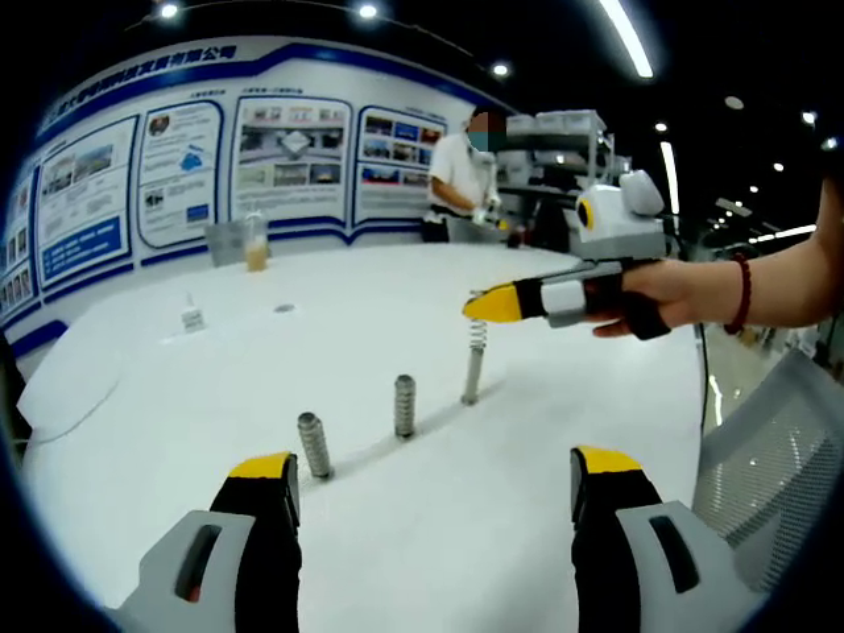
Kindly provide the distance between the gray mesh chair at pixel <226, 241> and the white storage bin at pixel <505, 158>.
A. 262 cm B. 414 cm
A

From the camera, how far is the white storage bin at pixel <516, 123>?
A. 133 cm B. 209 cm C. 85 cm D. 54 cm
B

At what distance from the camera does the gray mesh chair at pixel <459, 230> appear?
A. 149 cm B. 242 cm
A

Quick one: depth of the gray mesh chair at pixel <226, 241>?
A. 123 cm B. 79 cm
A

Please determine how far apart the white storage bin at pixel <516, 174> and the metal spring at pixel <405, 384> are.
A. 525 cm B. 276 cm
B

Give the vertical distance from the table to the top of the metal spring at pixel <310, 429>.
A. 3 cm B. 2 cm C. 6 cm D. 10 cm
C

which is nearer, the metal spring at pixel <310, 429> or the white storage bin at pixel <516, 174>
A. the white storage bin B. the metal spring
B

